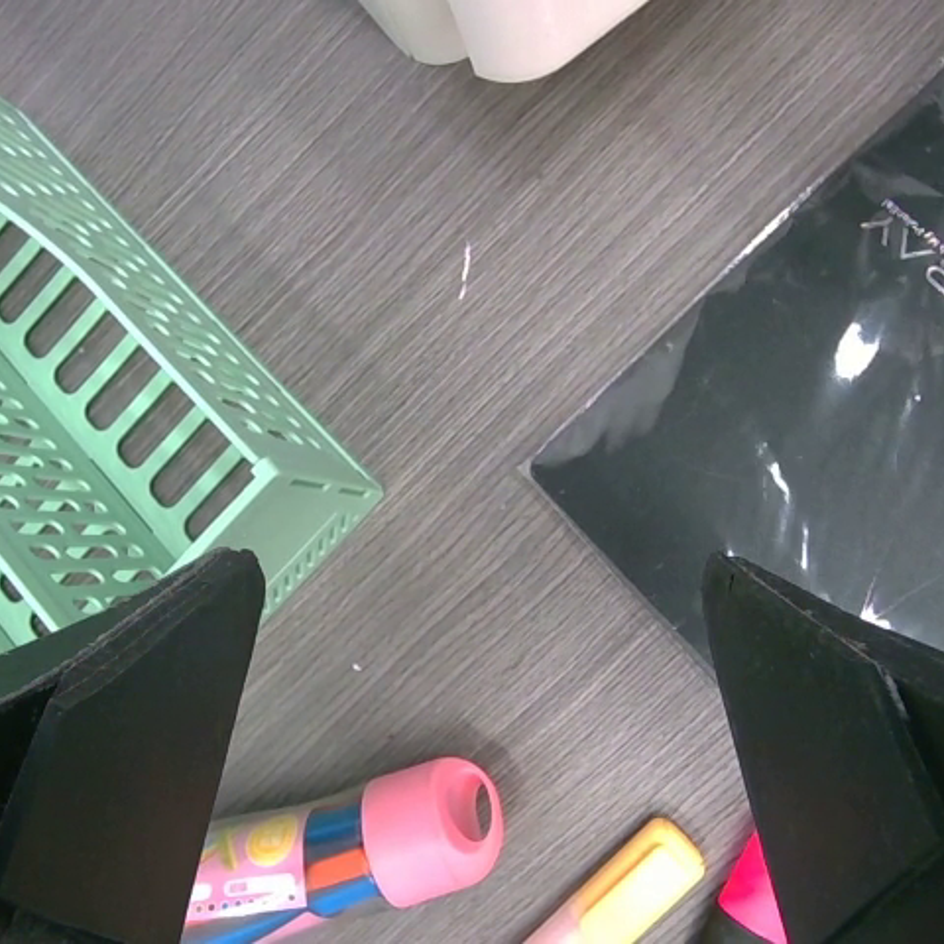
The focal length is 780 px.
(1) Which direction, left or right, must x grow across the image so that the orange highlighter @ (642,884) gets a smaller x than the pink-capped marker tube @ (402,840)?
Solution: Left
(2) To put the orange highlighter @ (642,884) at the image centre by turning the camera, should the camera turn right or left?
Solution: Right
